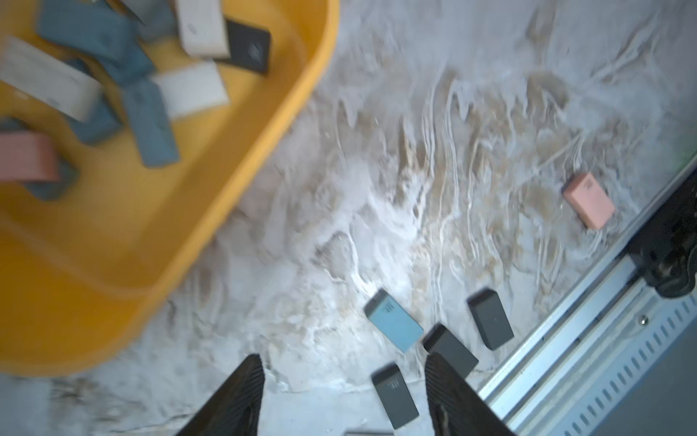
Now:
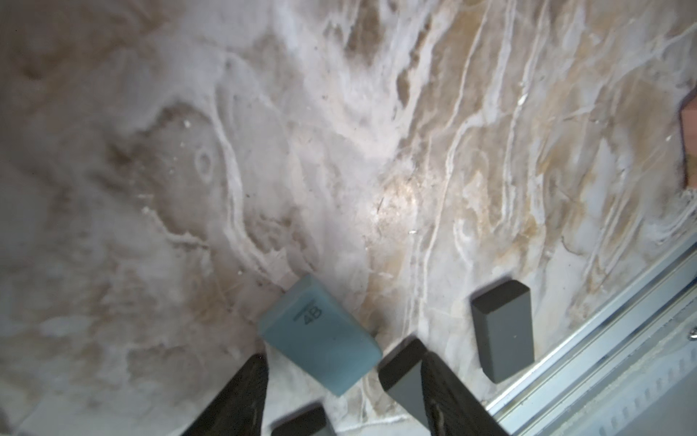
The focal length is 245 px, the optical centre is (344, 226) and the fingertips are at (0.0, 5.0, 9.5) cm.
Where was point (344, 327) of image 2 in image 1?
[404, 317]
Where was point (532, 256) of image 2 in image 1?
[498, 275]
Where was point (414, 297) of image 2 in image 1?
[436, 301]
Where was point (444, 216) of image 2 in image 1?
[443, 260]
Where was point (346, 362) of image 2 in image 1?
[406, 336]
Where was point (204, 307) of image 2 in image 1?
[343, 309]
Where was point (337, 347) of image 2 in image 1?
[401, 327]
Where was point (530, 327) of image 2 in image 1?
[505, 316]
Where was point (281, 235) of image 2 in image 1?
[372, 275]
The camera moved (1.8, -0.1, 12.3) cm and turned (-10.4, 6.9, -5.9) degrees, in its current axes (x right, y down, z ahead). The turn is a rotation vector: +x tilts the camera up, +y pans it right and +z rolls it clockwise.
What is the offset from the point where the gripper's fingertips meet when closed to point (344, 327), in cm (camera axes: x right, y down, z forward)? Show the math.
Same point in image 1: (404, 317)
Lens distortion: small, but non-square pixels can throw off triangulation
Depth by eye ≈ 9.0 cm
Right of the camera ≈ 0.0 cm
Down from the camera ≈ 3.5 cm
From the fingertips = (right, down, depth) - fingertips = (0.0, 3.5, 9.0) - (0.0, 5.0, 9.5) = (0.0, -1.5, -0.5) cm
Between the fingers? maybe
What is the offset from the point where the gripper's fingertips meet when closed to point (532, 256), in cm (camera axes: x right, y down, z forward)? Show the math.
Same point in image 1: (498, 275)
Lens distortion: small
Without the rotation = (498, 275) rotated by (10.4, -6.9, 5.9) degrees = (454, 241)
Disparity in x = 454 - 532 = -78 px
Pixels from centre = 454 - 344 = 110 px
Depth = (focal length × move right - pixels from centre × move ahead) / disparity = (245 × 1.8 - 110 × 12.3) / (-78) = (441 - 1353) / (-78) = -912 / (-78) = 11.7 cm
Right of the camera = (x - centre x) × depth / focal length = (532 - 344) × 11.7 / 245 = 9.0 cm
Down from the camera = (y - centre y) × depth / focal length = (256 - 226) × 11.7 / 245 = 1.4 cm
From the fingertips = (right, down, depth) - fingertips = (9.0, 1.4, 11.7) - (0.0, 5.0, 9.5) = (9.0, -3.6, 2.2) cm
Between the fingers? no
